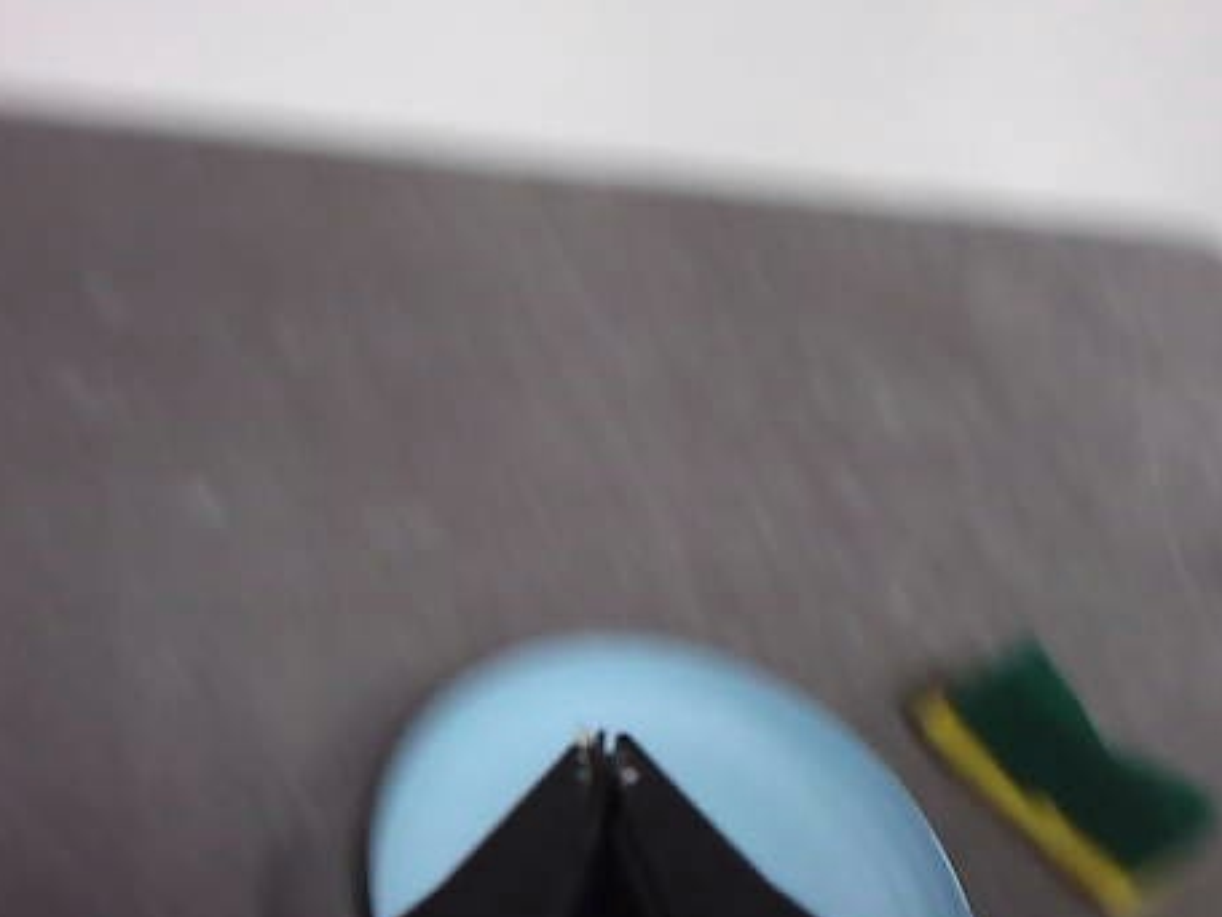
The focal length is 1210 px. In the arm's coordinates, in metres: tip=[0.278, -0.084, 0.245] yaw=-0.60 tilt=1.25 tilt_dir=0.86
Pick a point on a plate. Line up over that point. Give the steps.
Plate: at (802, 811)
Spot straight below the gripper: below the image
Gap right in the image ≈ 0.144 m
Gap up in the image ≈ 0.192 m
Image right, in the arm's axes = (cos(yaw), sin(yaw)) = (cos(-0.60), sin(-0.60)) = (0.825, -0.565)
Image up, in the arm's axes = (-sin(yaw), cos(yaw)) = (0.565, 0.825)
Move = gap right × image right + gap up × image up = 0.144 × (0.825, -0.565) + 0.192 × (0.565, 0.825) = (0.227, 0.077) m
Goal = tip + move = (0.278, -0.084) + (0.227, 0.077) = (0.505, -0.007) m
Length of the move = √(0.227² + 0.077²) = 0.240 m
Lined up before moving (within 0.02 m)? 0.240 ≥ 0.02, so no
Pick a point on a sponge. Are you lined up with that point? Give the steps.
Sponge: at (1065, 776)
Spot straight below the gripper: below the image
Gap right in the image ≈ 0.256 m
Gap up in the image ≈ 0.225 m
Image right, in the arm's axes = (cos(yaw), sin(yaw)) = (cos(-0.60), sin(-0.60)) = (0.825, -0.565)
Image up, in the arm's axes = (-sin(yaw), cos(yaw)) = (0.565, 0.825)
Move = gap right × image right + gap up × image up = 0.256 × (0.825, -0.565) + 0.225 × (0.565, 0.825) = (0.338, 0.041) m
Goal = tip + move = (0.278, -0.084) + (0.338, 0.041) = (0.616, -0.043) m
Length of the move = √(0.338² + 0.041²) = 0.340 m
Lined up (within 0.02 m)? 0.340 ≥ 0.02, so no
